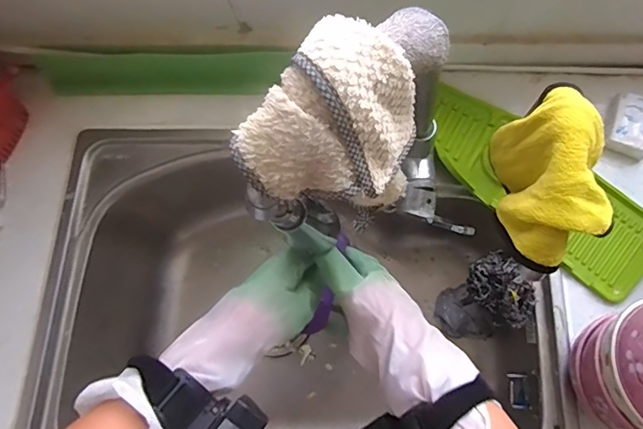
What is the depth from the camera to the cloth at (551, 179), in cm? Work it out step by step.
Opposite edges: (540, 95), (562, 261)
Real size across the line of sight ≈ 13.1 cm
Apparent size = √((562 − 540)² + (261 − 95)²) = 167 px
Focal length ≈ 490 px
Depth = focal length × real size ÷ apparent size = 490 × 13.1 ÷ 167 = 38.4 cm
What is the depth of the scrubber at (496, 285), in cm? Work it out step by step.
Opposite edges: (500, 251), (500, 325)
Real size across the line of sight ≈ 8.7 cm
Apparent size = 325 − 251 = 74 px
Depth = focal length × real size ÷ apparent size = 490 × 8.7 ÷ 74 = 57.6 cm
